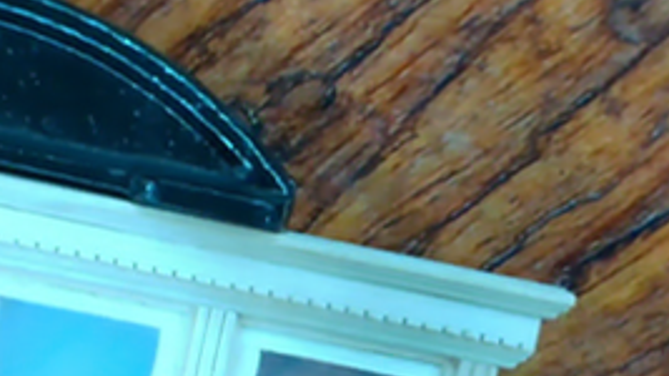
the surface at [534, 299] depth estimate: 26.3 centimeters.
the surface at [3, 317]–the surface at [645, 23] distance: 17.3 centimeters.
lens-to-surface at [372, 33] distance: 28.1 centimeters.
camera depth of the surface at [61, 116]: 26.3 centimeters.
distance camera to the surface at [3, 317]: 27.1 centimeters.
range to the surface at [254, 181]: 26.2 centimeters.
